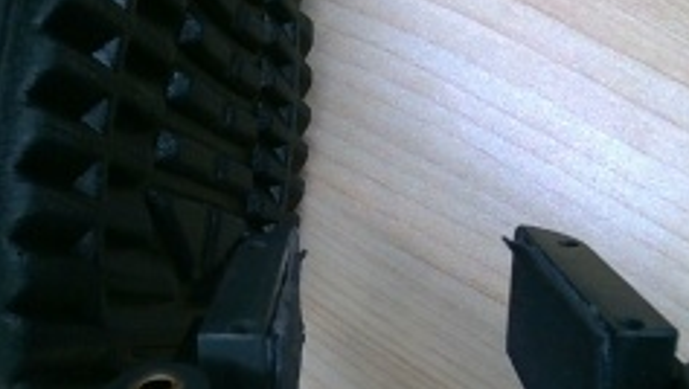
[request] What distance is point column 661, row 198 from the camera at?
[reply] 15.9 cm
[request] What's the camera depth reading for point column 213, row 262?
[reply] 11.3 cm
[request] the depth at point column 94, row 245?
[reply] 9.0 cm
[request] Which is the far one, point column 306, row 239 or point column 132, row 74?
[reply] point column 306, row 239
